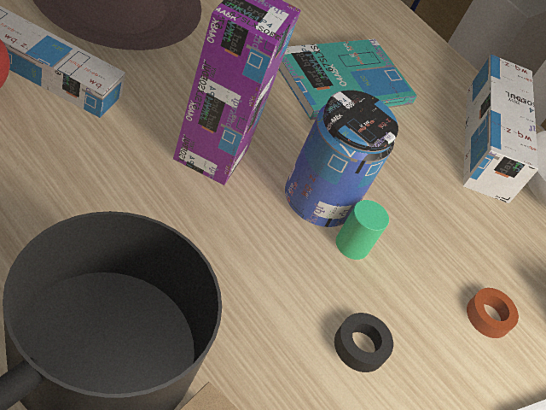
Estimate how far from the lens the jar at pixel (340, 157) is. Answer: 70.7cm.
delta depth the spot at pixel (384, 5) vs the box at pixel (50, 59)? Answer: 34.2cm.
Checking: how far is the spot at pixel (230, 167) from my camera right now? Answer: 77.1cm.
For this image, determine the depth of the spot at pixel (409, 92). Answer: 97.5cm.
